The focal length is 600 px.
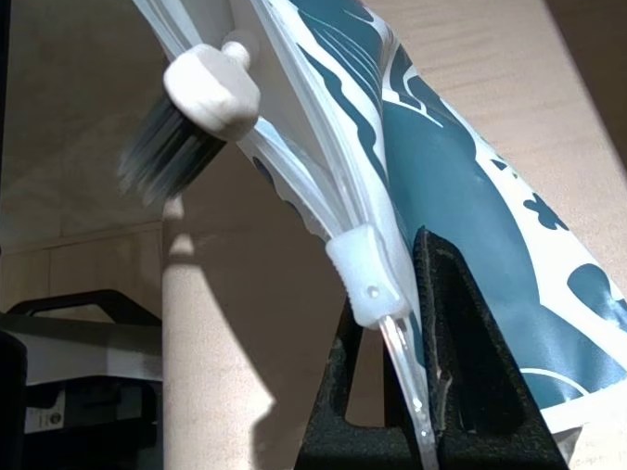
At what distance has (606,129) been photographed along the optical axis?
10.63 inches

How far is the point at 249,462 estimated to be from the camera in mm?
211

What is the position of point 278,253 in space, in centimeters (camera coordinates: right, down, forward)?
(-1.4, 0.8, 25.2)

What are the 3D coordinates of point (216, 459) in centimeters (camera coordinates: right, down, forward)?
(-3.5, 8.1, 21.4)

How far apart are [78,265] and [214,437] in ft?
2.80

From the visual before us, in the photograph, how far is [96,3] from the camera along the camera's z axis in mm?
1410

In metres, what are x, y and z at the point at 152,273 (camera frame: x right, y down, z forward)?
(-0.254, 0.063, 0.971)

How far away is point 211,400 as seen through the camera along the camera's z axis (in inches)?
8.87

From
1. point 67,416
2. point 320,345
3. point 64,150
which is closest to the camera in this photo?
point 320,345

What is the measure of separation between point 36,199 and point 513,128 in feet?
3.30

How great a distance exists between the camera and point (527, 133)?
27.1cm

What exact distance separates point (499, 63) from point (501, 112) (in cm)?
3.3

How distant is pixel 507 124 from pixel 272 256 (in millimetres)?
125

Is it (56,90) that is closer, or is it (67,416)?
(67,416)

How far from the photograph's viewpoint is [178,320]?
24.4 cm

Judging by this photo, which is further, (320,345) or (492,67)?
(492,67)

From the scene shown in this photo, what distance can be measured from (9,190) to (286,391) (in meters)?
1.05

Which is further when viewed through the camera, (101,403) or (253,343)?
(101,403)

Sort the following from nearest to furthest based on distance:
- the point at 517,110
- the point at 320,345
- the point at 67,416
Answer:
the point at 320,345, the point at 517,110, the point at 67,416

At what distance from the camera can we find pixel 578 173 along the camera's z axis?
0.26 m

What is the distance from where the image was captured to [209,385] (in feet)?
0.75

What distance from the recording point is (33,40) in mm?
1357

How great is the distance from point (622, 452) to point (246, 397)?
13.4 cm
